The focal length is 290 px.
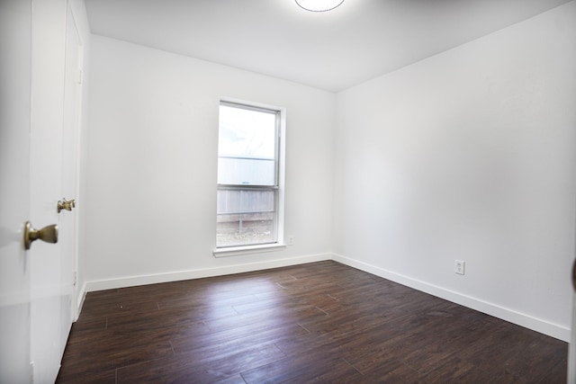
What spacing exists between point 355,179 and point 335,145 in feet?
2.22

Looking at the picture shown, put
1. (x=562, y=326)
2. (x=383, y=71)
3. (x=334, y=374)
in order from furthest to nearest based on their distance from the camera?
(x=383, y=71)
(x=562, y=326)
(x=334, y=374)

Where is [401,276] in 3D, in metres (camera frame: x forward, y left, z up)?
(3.28, -1.28, -0.95)

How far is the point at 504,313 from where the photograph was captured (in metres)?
2.42

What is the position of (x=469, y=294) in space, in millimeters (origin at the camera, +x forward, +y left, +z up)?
(2670, -1664, -942)

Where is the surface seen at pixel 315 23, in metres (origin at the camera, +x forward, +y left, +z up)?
(2.49, -0.24, 1.44)

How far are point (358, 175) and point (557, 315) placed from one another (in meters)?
2.33

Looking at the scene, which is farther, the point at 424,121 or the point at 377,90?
the point at 377,90

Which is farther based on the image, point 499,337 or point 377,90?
point 377,90

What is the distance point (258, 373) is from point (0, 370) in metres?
1.26

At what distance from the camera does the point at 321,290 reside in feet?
9.83

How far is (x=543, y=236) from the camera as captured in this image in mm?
2223

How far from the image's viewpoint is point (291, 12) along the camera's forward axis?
2330 mm

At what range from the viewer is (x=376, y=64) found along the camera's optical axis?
3.27 meters

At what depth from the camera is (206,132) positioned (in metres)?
3.33

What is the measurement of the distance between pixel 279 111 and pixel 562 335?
351cm

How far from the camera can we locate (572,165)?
209 centimetres

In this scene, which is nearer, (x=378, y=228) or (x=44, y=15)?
(x=44, y=15)

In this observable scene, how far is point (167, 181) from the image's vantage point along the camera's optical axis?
312 cm

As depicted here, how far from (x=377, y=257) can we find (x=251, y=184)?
1.83m

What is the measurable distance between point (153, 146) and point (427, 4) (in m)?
2.76

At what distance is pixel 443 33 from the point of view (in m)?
2.57

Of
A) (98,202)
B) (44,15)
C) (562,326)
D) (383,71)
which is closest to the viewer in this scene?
(44,15)
